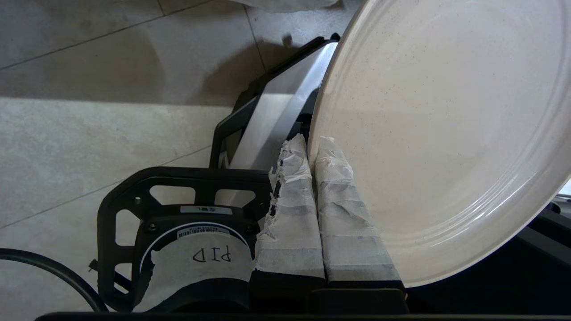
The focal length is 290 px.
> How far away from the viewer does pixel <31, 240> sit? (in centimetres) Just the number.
78.2
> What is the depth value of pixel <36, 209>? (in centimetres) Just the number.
75.3
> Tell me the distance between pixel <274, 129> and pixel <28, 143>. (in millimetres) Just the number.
598
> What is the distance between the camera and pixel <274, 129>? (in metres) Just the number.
0.583
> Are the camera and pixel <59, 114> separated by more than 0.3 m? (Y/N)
Y.
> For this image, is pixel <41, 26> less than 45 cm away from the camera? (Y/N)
N.
